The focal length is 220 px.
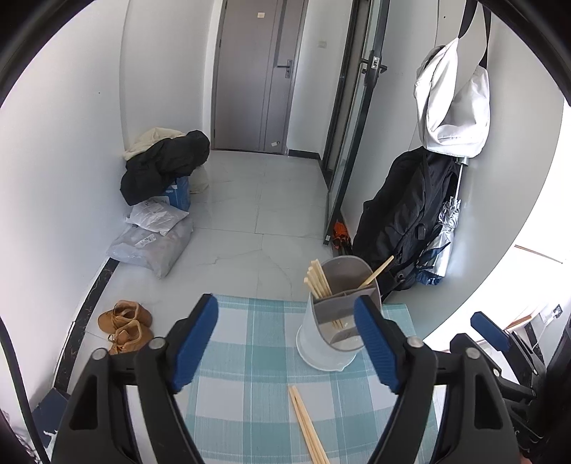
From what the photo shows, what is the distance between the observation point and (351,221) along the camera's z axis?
1.198 metres

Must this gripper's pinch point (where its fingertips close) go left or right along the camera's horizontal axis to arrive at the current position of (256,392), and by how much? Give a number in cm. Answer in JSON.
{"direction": "left", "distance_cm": 4.5}

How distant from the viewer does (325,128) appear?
2106 mm

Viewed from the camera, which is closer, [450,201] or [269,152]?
[450,201]

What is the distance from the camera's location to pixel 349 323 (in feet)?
1.055

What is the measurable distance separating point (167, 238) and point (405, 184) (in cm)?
99.5

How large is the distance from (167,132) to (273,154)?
1463mm

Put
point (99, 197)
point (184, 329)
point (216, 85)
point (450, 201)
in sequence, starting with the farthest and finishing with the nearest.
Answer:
point (216, 85), point (99, 197), point (450, 201), point (184, 329)

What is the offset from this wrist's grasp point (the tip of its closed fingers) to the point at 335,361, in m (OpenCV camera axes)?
(0.079, 0.147, 0.169)

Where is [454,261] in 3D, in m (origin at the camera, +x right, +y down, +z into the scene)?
(0.424, 0.045, 0.431)

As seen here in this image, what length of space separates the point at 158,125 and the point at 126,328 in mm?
1257

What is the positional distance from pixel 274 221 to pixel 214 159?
1.183 m

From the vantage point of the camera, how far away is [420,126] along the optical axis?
34.9cm

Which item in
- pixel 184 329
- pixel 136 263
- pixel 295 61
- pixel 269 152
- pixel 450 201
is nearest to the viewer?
pixel 184 329

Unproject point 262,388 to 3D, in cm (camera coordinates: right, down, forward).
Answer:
(-3.6, 23.4, 29.9)

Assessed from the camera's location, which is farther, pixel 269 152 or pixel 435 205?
pixel 269 152

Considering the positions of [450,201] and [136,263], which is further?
[136,263]

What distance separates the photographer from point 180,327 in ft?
0.264

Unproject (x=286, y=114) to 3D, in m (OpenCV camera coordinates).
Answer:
(0.016, -1.355, 2.032)

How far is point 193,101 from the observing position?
5.220 ft

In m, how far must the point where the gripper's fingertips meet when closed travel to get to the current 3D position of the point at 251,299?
0.318

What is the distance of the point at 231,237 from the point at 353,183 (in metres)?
0.748

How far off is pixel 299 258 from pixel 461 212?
2.712 ft

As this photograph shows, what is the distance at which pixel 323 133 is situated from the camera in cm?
215.4

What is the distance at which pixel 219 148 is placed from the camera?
7.497ft

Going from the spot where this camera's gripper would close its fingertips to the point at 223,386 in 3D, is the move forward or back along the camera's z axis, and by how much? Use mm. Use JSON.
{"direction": "forward", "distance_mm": 159}

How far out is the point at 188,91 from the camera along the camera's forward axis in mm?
1436
